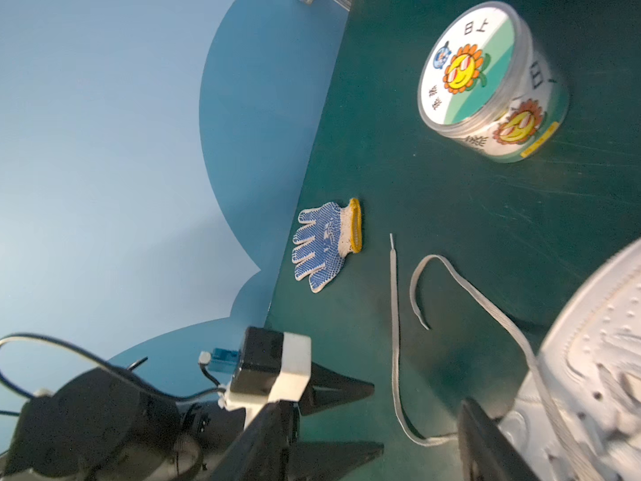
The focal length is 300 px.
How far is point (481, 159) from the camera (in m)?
0.29
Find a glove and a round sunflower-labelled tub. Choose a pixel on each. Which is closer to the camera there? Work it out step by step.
Glove: pixel (326, 238), depth ≈ 49.3 cm
Round sunflower-labelled tub: pixel (492, 93), depth ≈ 19.2 cm
Compare the depths: 19.2 < 49.3
Answer: round sunflower-labelled tub
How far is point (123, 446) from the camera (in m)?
0.16
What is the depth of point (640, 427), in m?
0.13
